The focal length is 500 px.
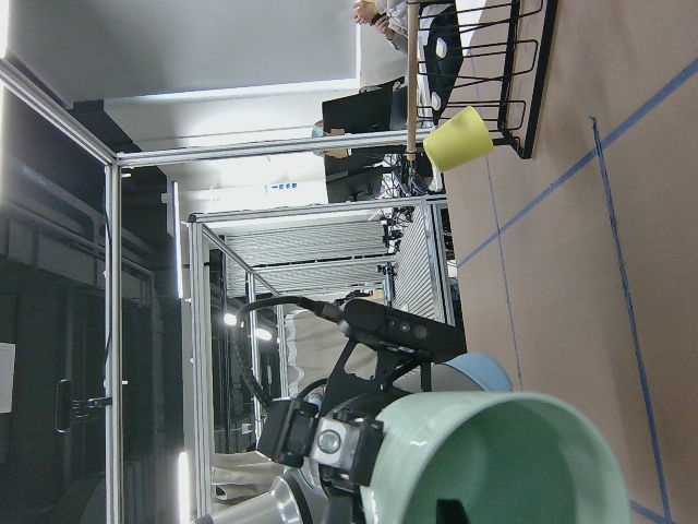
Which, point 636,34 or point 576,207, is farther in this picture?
point 576,207

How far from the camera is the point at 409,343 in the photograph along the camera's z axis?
0.334 meters

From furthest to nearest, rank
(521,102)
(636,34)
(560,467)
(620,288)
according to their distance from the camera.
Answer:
(521,102), (620,288), (636,34), (560,467)

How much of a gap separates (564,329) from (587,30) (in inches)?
15.30

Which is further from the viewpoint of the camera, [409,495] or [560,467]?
[560,467]

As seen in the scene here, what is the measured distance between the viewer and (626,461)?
1.894ft

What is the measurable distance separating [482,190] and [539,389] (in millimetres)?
416

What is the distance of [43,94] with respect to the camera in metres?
1.127

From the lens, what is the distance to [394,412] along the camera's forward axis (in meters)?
0.234

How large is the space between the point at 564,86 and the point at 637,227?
0.228m

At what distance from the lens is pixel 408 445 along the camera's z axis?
0.197 metres

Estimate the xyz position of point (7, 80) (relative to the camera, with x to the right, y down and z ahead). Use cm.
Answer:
(-71.6, -37.6, 104.6)

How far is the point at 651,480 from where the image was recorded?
530 mm

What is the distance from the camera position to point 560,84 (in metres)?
0.651

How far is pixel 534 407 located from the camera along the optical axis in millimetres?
237

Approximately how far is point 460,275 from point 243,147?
69.1 centimetres

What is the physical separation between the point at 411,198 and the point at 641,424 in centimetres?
159.9

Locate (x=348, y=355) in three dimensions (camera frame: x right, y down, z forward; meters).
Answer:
(-0.001, 0.063, 0.334)

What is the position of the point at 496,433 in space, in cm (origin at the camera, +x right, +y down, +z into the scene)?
(7.7, 9.1, 26.5)

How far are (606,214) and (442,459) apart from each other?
0.411 m

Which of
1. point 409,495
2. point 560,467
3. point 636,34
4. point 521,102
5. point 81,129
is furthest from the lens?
point 81,129

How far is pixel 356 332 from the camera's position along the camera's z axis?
12.94 inches
